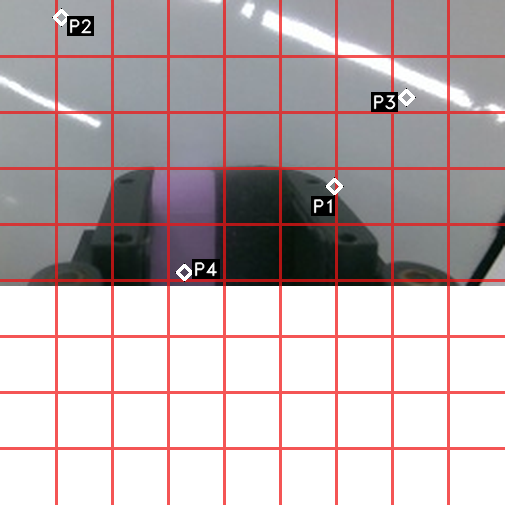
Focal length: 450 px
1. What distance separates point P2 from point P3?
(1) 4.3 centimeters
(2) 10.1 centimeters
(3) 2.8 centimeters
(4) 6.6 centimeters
(2) 10.1 centimeters
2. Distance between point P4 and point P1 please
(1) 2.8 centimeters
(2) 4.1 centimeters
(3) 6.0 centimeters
(3) 6.0 centimeters
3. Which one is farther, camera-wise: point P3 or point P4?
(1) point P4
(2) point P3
(2) point P3
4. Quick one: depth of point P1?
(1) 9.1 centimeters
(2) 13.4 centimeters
(2) 13.4 centimeters
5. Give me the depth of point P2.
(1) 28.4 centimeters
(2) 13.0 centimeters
(2) 13.0 centimeters
